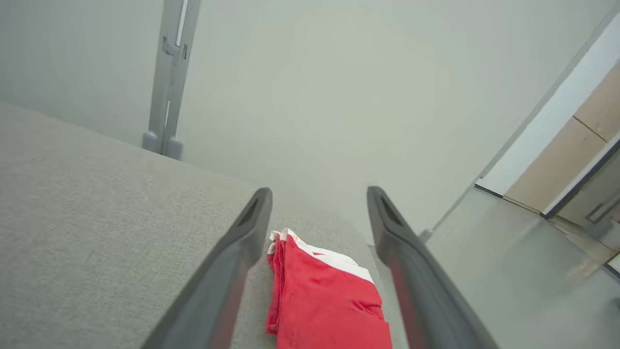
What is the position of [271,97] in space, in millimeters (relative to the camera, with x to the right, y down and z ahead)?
(-104, -212, 666)

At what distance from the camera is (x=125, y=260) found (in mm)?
235

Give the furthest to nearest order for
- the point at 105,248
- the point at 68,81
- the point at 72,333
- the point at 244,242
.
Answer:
the point at 68,81, the point at 105,248, the point at 72,333, the point at 244,242

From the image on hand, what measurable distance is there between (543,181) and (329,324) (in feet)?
11.333

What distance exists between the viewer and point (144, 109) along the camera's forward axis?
2.205 feet

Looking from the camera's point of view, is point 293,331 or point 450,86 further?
point 450,86

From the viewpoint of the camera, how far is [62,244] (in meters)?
0.218

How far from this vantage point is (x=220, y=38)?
1.946 feet

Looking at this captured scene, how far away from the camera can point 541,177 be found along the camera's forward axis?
2.522m

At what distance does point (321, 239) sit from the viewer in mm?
403

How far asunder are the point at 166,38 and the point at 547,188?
3677 millimetres

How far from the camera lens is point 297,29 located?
586 mm

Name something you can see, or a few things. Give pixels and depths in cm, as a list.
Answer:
- folded garment (329, 295): 25.6 cm

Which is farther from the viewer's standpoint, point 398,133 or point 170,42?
point 398,133

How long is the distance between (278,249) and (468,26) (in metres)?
0.705

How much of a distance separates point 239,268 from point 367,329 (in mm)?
251

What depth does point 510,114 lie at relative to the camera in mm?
698

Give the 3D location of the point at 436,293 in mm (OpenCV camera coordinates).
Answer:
(33, 31, 61)
